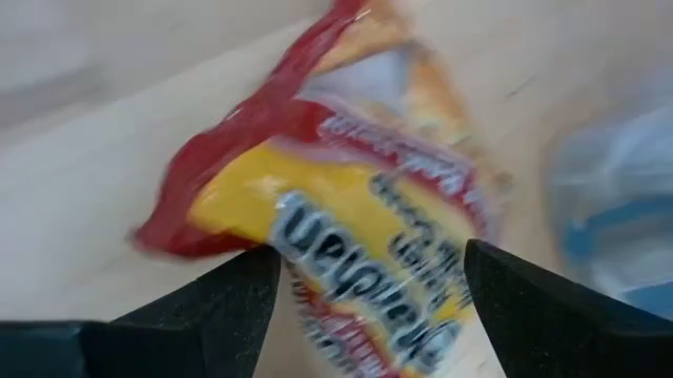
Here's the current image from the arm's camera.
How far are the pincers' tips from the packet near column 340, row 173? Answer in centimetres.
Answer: 2.8 centimetres away.
